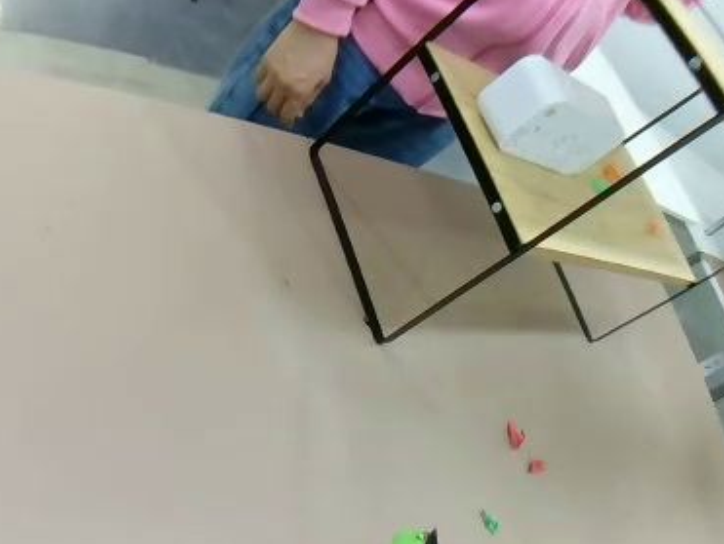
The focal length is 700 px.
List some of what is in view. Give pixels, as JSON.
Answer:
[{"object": "shelf", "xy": [570, 234]}]

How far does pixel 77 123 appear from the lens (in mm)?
600

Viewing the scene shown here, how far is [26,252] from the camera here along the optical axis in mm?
477

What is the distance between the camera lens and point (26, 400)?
409mm

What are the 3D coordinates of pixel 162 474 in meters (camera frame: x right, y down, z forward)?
(-0.142, 0.142, 0.470)

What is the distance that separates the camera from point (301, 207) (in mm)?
786

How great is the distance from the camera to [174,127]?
71.2cm

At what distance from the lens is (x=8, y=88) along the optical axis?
54.8cm

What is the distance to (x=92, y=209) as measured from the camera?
55.8 cm

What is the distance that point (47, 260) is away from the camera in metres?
0.489

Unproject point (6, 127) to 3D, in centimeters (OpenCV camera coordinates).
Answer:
(-28.9, -12.6, 52.3)
